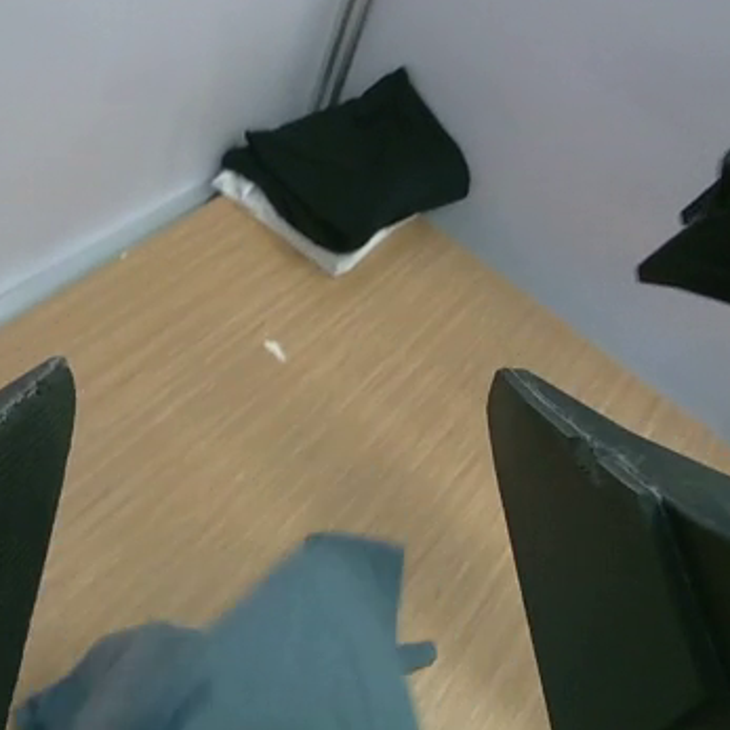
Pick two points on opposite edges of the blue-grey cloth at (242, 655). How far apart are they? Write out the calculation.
Real size ≈ 27.2 cm
Edges: (87, 655), (432, 655)
Size in pixels = 432 - 87 = 345 px
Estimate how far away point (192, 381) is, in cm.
78.6
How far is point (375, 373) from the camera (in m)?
0.849
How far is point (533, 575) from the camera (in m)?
0.121
